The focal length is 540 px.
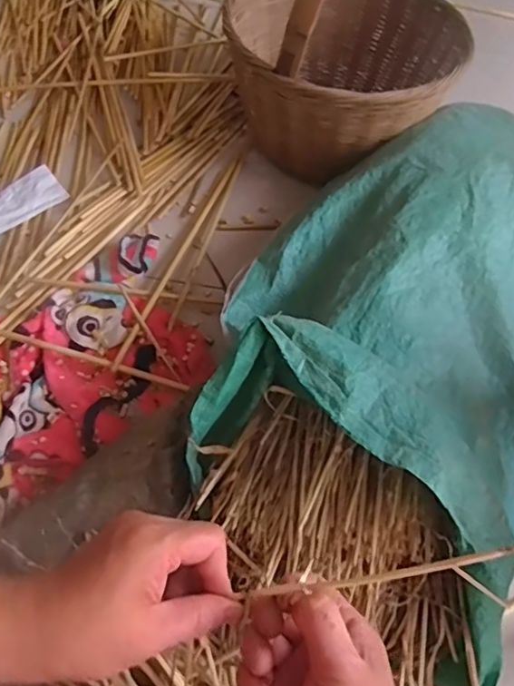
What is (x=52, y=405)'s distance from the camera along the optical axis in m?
0.78

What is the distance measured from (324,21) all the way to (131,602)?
3.832 ft

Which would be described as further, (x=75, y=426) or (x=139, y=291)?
(x=139, y=291)

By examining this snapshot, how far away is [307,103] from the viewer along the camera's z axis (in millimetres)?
828

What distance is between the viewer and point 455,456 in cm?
52.7

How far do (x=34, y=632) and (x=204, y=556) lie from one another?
9.0 centimetres

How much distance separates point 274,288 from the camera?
0.75 m

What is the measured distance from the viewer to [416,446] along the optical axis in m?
0.52

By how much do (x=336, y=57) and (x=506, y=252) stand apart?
2.199 feet

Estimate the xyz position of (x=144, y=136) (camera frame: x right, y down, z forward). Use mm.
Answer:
(-219, -403, 1026)

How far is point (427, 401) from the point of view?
57.1cm

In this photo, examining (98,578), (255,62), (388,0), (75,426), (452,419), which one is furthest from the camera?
(388,0)

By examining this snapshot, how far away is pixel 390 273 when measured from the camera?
676 mm

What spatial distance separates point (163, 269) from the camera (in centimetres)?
92.0

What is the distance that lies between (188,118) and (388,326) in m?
0.67

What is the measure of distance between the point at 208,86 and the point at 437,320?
0.77 metres

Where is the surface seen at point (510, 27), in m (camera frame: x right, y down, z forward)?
(0.682, -0.847, 1.418)

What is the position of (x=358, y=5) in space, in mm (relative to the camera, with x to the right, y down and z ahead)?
(206, -681, 1055)

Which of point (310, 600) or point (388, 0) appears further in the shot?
point (388, 0)

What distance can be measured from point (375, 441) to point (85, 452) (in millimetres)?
408

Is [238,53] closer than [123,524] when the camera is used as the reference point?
No

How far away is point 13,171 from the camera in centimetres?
98.0

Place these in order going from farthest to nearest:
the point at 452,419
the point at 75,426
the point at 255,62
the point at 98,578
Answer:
1. the point at 255,62
2. the point at 75,426
3. the point at 452,419
4. the point at 98,578
